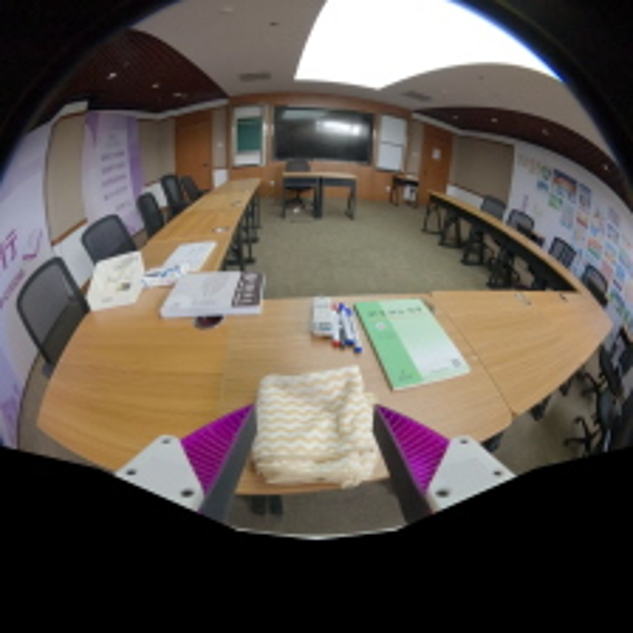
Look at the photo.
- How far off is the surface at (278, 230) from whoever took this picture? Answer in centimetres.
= 337.2
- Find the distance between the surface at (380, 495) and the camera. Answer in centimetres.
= 87.2
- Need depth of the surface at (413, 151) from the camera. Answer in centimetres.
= 484.0
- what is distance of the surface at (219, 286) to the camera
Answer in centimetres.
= 67.0
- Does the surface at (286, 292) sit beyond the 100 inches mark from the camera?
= No.
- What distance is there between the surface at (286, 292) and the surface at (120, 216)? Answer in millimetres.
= 3464
